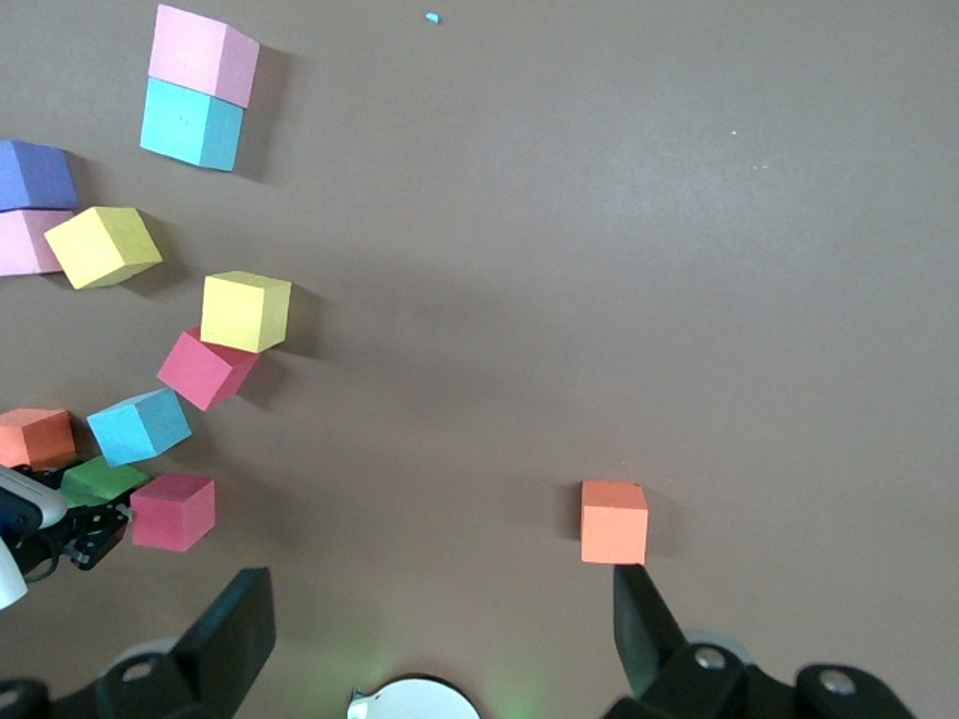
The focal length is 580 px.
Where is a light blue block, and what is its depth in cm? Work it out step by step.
Position in the image: (191, 126)
Opposite edges: (179, 160), (200, 93)
Apparent size = √((200 − 179)² + (160 − 93)²) = 70 px
Actual size ≈ 6.1 cm
Distance = focal length × actual size / apparent size = 580 × 6.1 / 70 = 50.5 cm
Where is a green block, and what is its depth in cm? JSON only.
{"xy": [92, 483], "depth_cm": 61.5}
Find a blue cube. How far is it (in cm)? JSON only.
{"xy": [35, 173], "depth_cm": 55.4}
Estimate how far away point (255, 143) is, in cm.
56.5
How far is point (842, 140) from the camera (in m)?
0.50
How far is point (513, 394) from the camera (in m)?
0.59
